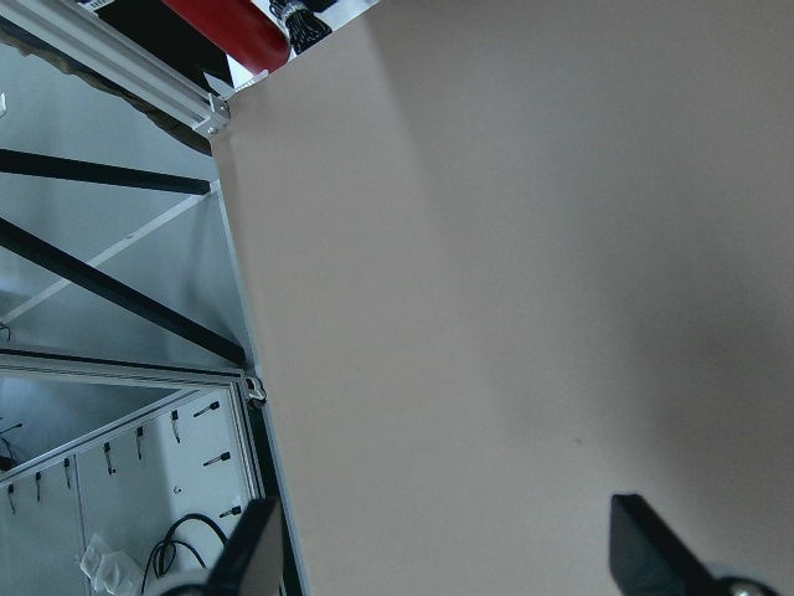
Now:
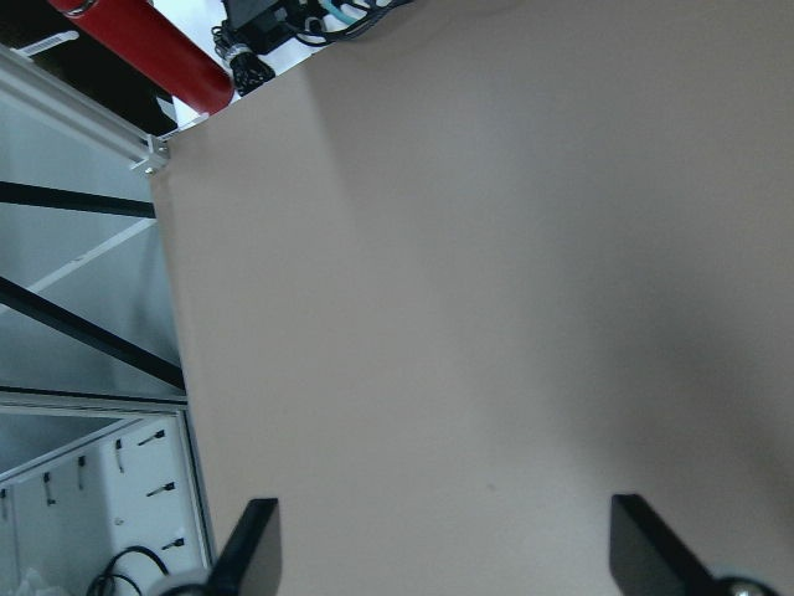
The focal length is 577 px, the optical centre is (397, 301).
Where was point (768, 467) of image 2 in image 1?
out of view
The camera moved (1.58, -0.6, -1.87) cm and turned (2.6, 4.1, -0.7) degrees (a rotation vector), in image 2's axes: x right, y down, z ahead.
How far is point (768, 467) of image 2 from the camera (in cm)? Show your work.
Same point in image 1: out of view, so can't triangulate
Depth by eye ≈ 37.5 cm
